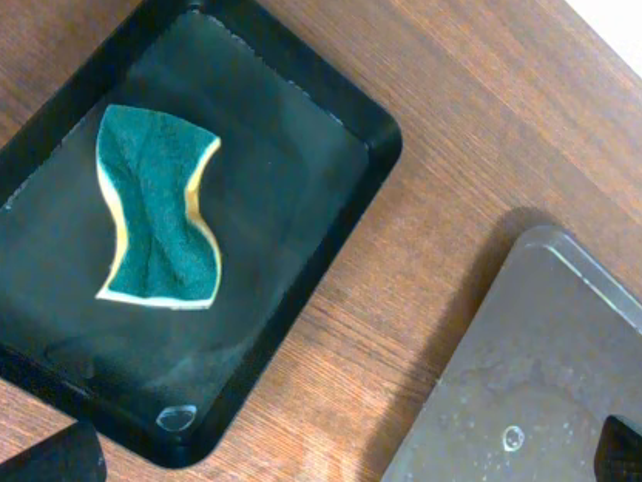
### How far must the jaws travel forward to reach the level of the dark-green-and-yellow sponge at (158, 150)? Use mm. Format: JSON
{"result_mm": 234}

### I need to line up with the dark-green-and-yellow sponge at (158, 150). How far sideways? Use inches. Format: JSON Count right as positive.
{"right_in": -4.7}

